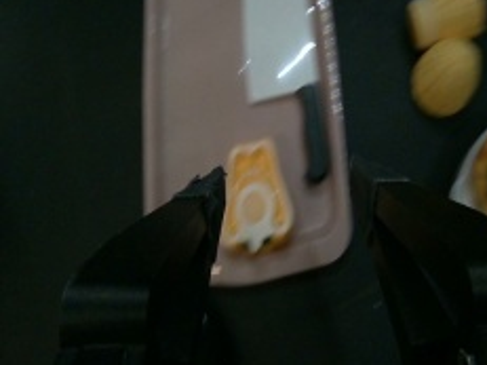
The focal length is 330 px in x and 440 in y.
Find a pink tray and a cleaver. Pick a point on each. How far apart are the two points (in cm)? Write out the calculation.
Pink tray: at (190, 60), depth: about 28.3 cm
Cleaver: at (281, 30), depth: about 27.3 cm
Offset in the image plane: about 7.9 cm
Depth offset = 28.3 - 27.3 = 1.0 cm
Distance = sqrt(offset in the image plane^2 + depth offset^2) = sqrt(7.9^2 + 1.0^2) = 8.0 cm
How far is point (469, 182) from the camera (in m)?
0.212
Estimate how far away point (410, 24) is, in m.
0.254
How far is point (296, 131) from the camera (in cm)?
25.2
